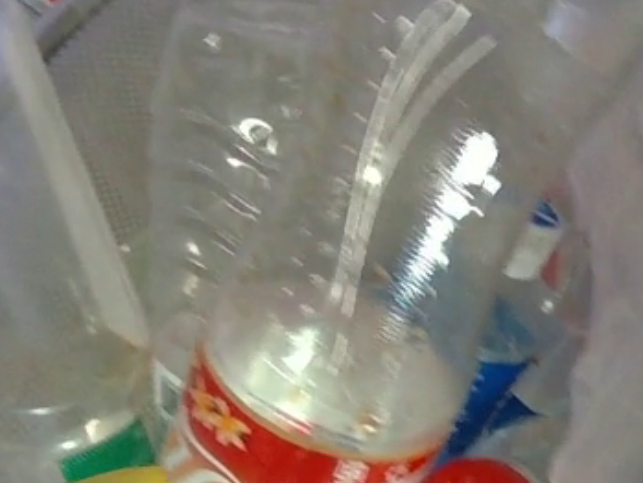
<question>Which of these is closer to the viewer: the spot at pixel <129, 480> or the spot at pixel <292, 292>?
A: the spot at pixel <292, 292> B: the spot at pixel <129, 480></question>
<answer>B</answer>
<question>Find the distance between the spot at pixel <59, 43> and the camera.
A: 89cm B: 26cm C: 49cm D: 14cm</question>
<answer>B</answer>
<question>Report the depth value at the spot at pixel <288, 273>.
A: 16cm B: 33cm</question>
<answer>A</answer>
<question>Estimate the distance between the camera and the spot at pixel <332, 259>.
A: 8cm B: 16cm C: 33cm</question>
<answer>B</answer>
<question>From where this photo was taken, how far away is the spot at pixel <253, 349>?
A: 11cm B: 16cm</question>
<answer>B</answer>
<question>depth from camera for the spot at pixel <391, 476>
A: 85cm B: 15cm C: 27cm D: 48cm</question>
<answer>B</answer>
